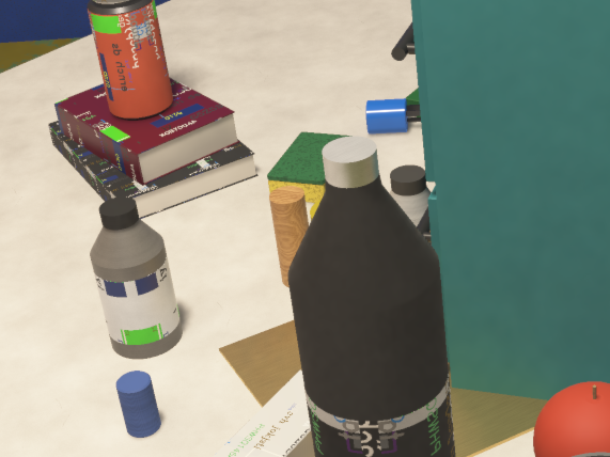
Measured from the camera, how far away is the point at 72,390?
1.10 meters

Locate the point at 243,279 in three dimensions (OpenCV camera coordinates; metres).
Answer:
(-0.055, 0.045, 1.205)

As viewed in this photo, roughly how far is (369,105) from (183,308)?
1.124 feet

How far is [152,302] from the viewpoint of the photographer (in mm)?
1097

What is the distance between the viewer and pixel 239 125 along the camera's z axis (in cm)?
146.4

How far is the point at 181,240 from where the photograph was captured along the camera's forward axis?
127.4 cm

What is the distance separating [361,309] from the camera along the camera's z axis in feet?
2.42

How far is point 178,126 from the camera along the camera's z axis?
1342 millimetres

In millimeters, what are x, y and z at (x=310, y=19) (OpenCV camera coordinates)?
(7, -263, 1690)

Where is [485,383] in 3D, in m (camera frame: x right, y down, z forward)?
(0.138, 0.119, 1.021)

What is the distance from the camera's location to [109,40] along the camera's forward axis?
4.318 feet

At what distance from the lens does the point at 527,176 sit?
2.986 feet

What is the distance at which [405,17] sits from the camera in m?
1.66

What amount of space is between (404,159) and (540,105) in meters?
0.48

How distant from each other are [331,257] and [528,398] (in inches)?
13.08
